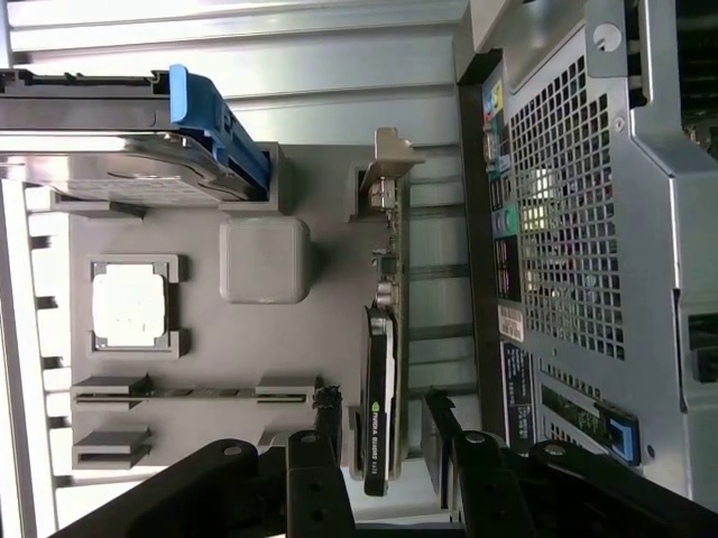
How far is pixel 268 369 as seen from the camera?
0.28m

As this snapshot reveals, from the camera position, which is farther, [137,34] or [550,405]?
[137,34]

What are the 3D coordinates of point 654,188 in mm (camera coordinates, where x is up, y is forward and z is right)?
(25, 128, 87)

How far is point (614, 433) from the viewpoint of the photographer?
0.504 feet

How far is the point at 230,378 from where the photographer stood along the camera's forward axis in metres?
0.28

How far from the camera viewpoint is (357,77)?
0.939 feet

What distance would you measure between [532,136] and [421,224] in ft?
0.32

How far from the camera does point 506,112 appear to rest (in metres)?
0.24

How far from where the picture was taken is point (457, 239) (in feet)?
0.95

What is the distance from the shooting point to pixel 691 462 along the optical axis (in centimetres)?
12.4

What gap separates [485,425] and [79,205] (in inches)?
10.72

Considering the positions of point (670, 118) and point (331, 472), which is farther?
point (670, 118)

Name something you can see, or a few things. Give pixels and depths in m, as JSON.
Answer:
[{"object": "gpu", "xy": [383, 370], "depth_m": 0.210}, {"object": "blue clip", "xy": [214, 124], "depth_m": 0.138}]

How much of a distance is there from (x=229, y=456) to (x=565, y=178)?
161mm

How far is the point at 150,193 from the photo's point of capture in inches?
8.62

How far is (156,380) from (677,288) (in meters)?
0.28

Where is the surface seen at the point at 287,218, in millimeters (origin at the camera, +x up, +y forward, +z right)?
(19, 146, -23)

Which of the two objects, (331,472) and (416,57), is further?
(416,57)
